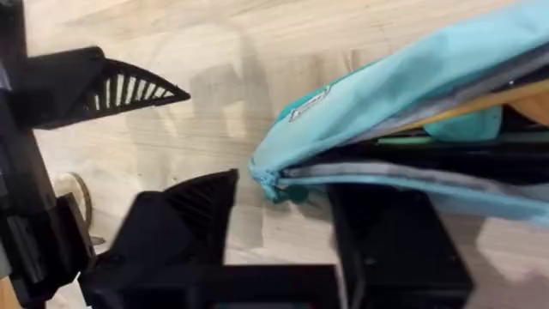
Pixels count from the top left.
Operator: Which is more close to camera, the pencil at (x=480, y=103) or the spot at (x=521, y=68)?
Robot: the spot at (x=521, y=68)
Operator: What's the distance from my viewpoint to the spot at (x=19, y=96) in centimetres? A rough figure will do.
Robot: 18 centimetres
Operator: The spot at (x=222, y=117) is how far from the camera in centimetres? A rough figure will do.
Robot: 32 centimetres
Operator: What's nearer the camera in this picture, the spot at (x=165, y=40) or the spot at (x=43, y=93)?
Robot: the spot at (x=43, y=93)
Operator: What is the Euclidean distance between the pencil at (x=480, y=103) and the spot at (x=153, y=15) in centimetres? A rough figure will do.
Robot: 35 centimetres
